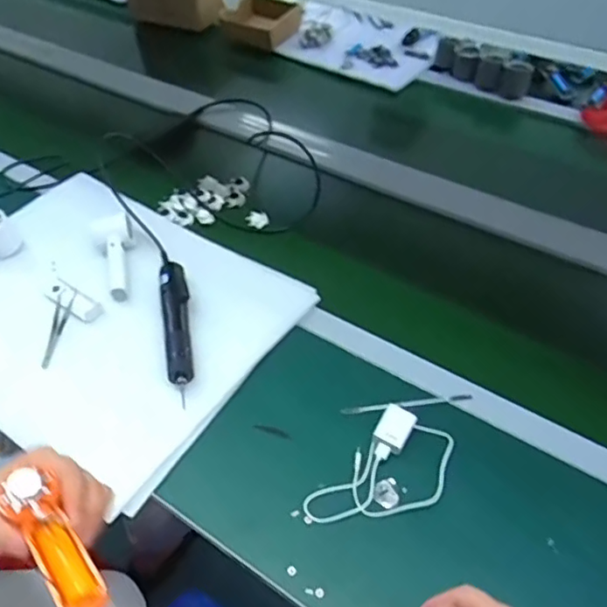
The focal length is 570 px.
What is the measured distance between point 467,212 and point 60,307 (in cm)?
66.5

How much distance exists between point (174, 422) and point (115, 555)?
0.479 metres

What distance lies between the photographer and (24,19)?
1.670 meters

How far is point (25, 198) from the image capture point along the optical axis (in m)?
1.020

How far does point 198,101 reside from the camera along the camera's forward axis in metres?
1.270

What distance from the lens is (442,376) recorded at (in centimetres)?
74.6

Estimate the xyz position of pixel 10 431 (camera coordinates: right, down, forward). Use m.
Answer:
(-0.373, 0.163, 0.731)

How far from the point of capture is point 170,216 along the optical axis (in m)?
0.966

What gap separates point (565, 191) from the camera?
128.1 cm

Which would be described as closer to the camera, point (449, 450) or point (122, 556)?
point (449, 450)

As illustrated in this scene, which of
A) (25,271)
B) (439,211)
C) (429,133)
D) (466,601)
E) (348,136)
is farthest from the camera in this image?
(348,136)

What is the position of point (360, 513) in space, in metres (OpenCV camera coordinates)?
(0.063, 0.233, 0.635)

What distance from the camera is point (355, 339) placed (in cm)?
79.5

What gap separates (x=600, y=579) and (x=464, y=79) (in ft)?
3.280

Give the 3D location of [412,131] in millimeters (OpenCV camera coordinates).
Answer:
(263, -416, 1388)

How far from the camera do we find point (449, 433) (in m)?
0.682

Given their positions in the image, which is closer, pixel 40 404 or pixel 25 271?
pixel 40 404

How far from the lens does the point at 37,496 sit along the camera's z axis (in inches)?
17.31

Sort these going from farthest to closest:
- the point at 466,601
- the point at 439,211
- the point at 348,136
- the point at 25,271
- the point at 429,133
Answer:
the point at 348,136
the point at 429,133
the point at 439,211
the point at 25,271
the point at 466,601

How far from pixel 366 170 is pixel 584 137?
18.56 inches

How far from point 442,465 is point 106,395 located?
0.447 meters

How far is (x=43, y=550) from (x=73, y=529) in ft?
0.078

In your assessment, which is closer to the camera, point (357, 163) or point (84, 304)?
point (84, 304)
